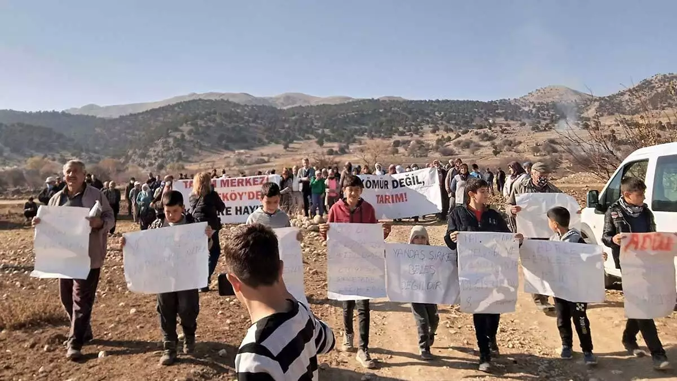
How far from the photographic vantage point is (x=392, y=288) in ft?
15.8

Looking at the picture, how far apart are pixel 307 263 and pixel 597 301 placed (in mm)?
5964

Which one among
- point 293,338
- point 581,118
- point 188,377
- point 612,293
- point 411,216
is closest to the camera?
point 293,338

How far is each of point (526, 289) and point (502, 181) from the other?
1648 cm

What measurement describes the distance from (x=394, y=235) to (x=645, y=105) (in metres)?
7.71

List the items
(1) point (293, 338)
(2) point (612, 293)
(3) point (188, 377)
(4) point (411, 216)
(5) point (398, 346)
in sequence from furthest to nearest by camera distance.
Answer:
(4) point (411, 216), (2) point (612, 293), (5) point (398, 346), (3) point (188, 377), (1) point (293, 338)

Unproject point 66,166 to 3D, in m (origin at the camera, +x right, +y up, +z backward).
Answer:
(-2.79, 0.24, -4.74)

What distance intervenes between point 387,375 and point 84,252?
10.8 ft

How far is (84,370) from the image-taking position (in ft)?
14.8

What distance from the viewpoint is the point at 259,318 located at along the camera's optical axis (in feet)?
6.06

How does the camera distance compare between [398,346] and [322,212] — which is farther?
[322,212]

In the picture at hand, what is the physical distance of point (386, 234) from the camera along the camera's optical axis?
487 centimetres

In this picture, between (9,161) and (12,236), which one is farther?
(9,161)

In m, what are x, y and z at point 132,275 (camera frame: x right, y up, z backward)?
(-2.05, -0.84, -4.59)

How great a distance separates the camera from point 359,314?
4.79m

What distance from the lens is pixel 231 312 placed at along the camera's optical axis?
6.43 m

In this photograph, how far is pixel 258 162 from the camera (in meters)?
62.2

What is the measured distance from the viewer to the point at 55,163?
65688 mm

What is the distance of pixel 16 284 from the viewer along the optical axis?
27.5 ft

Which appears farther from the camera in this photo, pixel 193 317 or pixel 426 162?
pixel 426 162

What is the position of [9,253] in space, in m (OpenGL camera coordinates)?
(-8.42, -1.62, -11.82)

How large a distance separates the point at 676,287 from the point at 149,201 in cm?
1289

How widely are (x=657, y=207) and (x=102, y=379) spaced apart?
20.4 ft
